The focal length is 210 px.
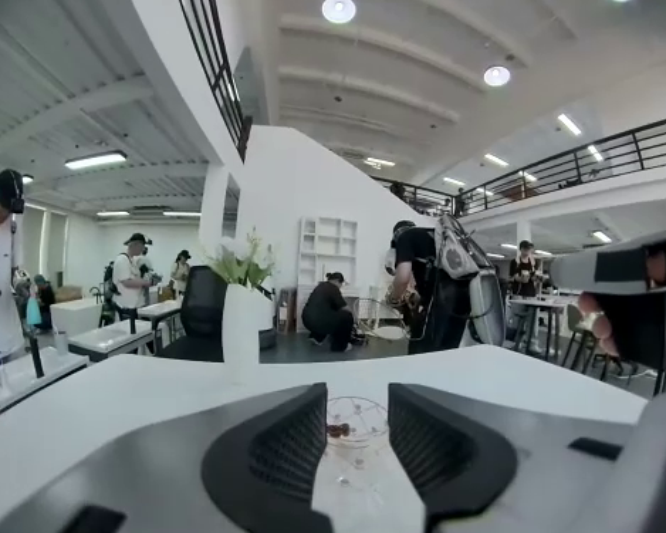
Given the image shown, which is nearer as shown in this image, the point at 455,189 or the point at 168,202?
the point at 168,202

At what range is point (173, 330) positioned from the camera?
2.332 meters

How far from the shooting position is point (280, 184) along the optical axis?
3884 mm

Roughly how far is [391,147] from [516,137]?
4.716m

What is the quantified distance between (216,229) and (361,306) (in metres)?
2.765

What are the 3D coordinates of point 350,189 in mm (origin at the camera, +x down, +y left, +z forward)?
(-1514, -317, 4098)

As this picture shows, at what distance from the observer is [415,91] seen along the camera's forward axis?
206.48 inches

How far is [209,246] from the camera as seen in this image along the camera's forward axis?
285.4 cm

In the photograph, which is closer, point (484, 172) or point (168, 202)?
point (168, 202)

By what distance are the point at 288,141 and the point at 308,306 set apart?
3263 mm

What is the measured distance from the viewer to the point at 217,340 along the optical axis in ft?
5.196

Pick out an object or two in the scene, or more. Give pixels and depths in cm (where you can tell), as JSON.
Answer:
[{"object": "cup", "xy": [355, 431]}, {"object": "vase", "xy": [246, 326], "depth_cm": 42.1}]

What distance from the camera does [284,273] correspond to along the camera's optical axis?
3789mm

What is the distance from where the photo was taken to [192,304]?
1540 millimetres

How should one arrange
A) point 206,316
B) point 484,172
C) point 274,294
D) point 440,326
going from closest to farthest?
point 440,326
point 206,316
point 274,294
point 484,172

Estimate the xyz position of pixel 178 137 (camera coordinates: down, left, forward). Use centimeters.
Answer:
(-179.5, 217.2, 244.4)

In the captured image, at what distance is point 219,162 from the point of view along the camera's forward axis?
280.6 centimetres

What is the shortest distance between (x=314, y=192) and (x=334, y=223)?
2.314 ft
